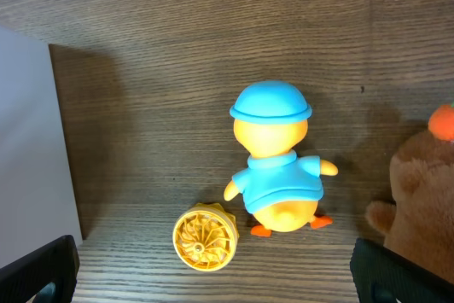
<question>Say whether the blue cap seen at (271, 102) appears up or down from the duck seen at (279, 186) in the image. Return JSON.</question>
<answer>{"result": "up"}</answer>
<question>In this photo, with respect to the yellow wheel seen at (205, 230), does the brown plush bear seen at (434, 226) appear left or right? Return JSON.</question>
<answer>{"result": "right"}</answer>
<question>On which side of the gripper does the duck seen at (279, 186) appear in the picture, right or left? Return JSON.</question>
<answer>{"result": "right"}</answer>
